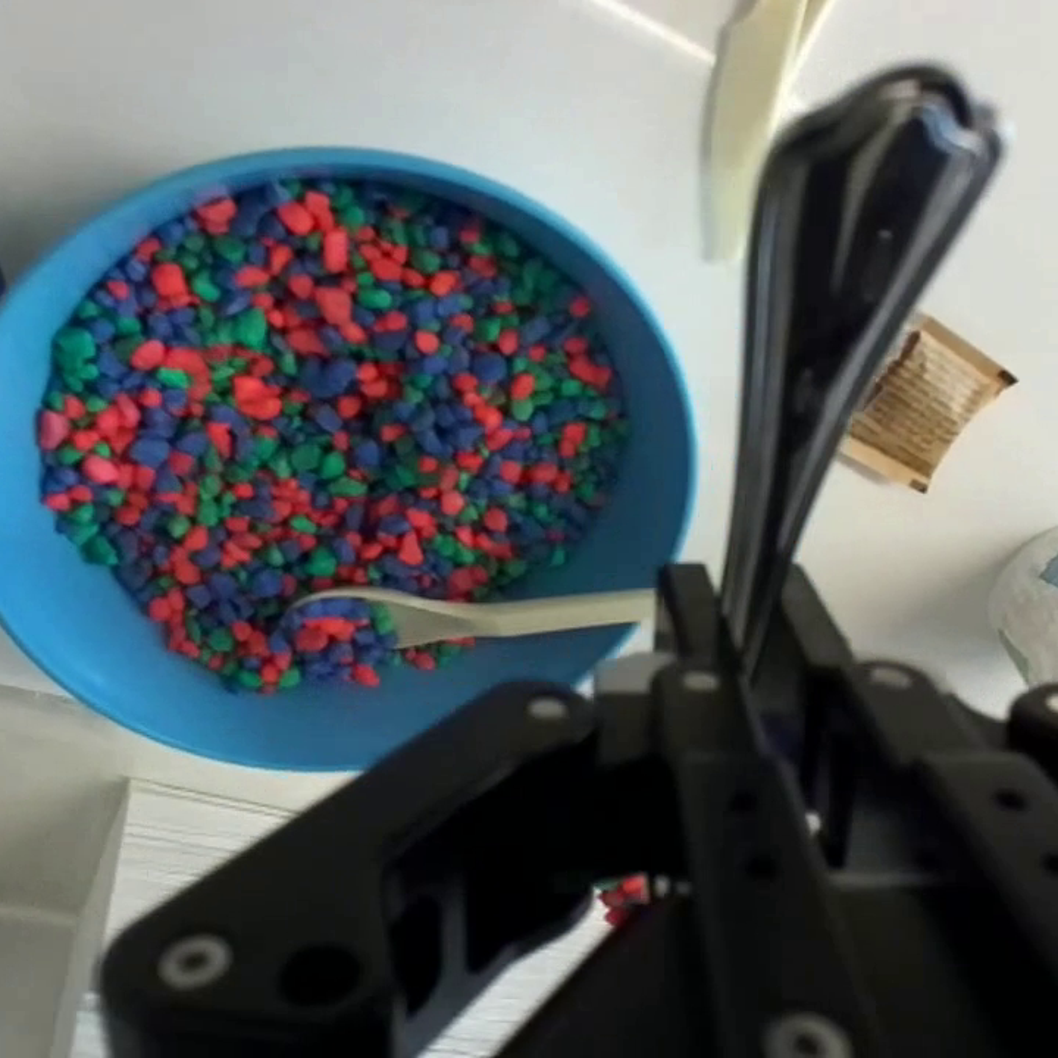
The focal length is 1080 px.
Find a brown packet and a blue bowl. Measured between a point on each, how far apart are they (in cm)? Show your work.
Brown packet: at (944, 379), depth ≈ 34.0 cm
Blue bowl: at (318, 729), depth ≈ 31.2 cm
Offset across the image ≈ 21.9 cm
Depth offset = 34.0 − 31.2 = 2.8 cm
Distance = √(offset across the image² + depth offset²) = √(21.9² + 2.8²) = 22.1 cm
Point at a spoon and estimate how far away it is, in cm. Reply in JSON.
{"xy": [428, 619], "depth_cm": 30.4}
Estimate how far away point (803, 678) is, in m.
0.14
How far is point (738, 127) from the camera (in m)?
0.28
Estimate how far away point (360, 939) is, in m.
0.09
